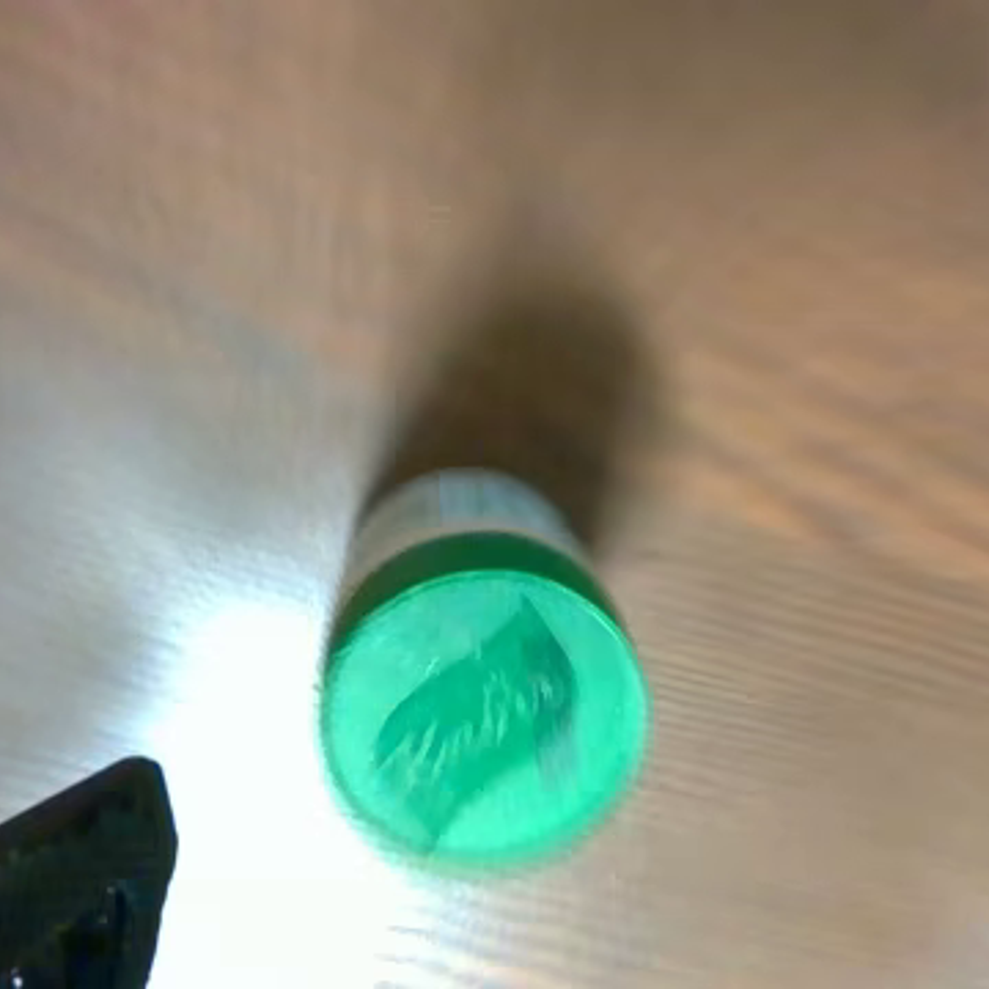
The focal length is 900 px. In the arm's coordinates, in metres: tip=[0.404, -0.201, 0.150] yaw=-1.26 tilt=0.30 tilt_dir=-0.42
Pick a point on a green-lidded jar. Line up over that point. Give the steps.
Green-lidded jar: at (482, 685)
Going straight down, the gripper lands at: (496, 596)
Error right in the picture ≈ -0.003 m
Error up in the picture ≈ -0.017 m
Picture right, in the arm's axes = (cos(yaw), sin(yaw)) = (cos(-1.26), sin(-1.26)) = (0.306, -0.952)
Picture up, in the arm's axes = (-sin(yaw), cos(yaw)) = (0.952, 0.306)
Move = error right · picture right + error up · picture up = -0.003 · (0.306, -0.952) + (-0.017) · (0.952, 0.306) = (-0.017, -0.002) m
Target = tip + move = (0.404, -0.201) + (-0.017, -0.002) = (0.387, -0.203) m
Distance to move = √((-0.017)² + (-0.002)²) = 0.017 m
Already lined up (within 0.02 m)? 0.017 < 0.02, so yes
